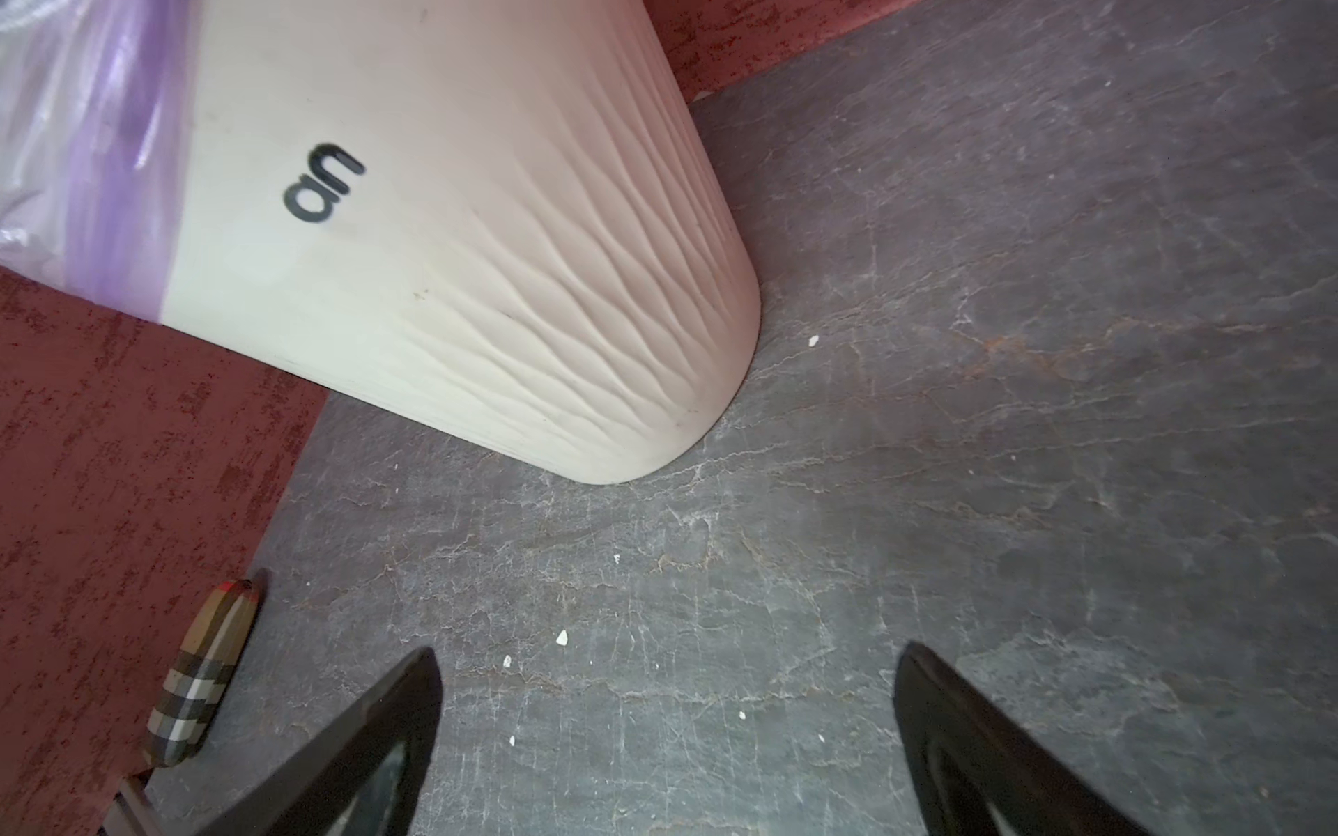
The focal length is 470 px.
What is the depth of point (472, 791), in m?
0.293
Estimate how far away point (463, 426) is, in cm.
23.2
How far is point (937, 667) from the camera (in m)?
0.082
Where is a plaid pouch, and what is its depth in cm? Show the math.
Pixel: (216, 637)
Opposite edges: (175, 660), (226, 683)
Apparent size = √((226 − 175)² + (683 − 660)²) = 56 px
True size ≈ 5.6 cm
Distance from the camera = focal length × true size / apparent size = 470 × 5.6 / 56 = 47.0 cm
